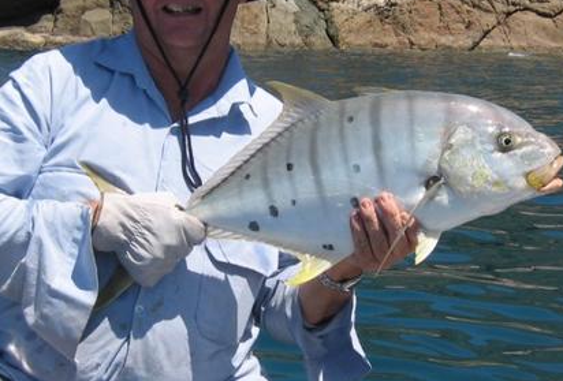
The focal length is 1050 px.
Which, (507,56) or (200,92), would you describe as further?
(507,56)

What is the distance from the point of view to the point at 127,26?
82.4 feet

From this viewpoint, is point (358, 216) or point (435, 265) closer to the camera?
point (358, 216)

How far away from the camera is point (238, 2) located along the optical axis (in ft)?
11.2

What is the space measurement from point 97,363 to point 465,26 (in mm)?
25075

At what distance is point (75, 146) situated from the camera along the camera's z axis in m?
3.08

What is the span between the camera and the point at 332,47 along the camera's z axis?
2687 centimetres

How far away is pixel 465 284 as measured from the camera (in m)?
6.40

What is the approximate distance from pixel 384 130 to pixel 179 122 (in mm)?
796

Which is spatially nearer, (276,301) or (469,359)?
(276,301)

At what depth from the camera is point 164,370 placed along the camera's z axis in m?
3.01

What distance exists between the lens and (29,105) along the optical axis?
308cm

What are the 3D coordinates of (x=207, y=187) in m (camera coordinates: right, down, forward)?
(-0.21, -0.01, 2.90)

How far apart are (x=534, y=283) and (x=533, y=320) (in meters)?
0.67

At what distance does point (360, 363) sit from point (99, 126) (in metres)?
1.08

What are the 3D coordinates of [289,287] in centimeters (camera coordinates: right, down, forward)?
(2, 30, 329)

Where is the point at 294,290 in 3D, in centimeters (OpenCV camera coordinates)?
(4, 31, 328)

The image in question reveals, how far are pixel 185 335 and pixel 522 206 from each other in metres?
5.72

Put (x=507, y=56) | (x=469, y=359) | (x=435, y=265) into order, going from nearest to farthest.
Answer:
(x=469, y=359) → (x=435, y=265) → (x=507, y=56)

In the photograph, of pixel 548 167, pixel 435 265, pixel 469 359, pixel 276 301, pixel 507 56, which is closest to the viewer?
pixel 548 167

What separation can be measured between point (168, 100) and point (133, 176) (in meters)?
0.33

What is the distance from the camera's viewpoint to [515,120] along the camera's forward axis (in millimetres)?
2759

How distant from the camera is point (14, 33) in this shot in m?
25.0
